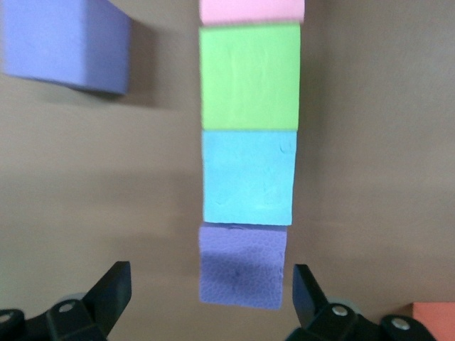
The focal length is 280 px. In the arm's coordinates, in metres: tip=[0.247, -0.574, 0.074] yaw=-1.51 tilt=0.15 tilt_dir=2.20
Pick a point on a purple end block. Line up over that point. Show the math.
Purple end block: at (243, 266)
Where the gripper would land: (218, 260)
Error right in the image ≈ 0.017 m
Error up in the image ≈ -0.004 m
Image right, in the arm's axes = (cos(yaw), sin(yaw)) = (cos(-1.51), sin(-1.51)) = (0.061, -0.998)
Image up, in the arm's axes = (-sin(yaw), cos(yaw)) = (0.998, 0.061)
Move = error right × image right + error up × image up = 0.017 × (0.061, -0.998) + (-0.004) × (0.998, 0.061) = (-0.003, -0.017) m
Target = tip + move = (0.247, -0.574) + (-0.003, -0.017) = (0.244, -0.591) m
Length of the move = √((-0.003)² + (-0.017)²) = 0.017 m
Lined up before the move (within 0.02 m)? 0.017 < 0.02, so yes
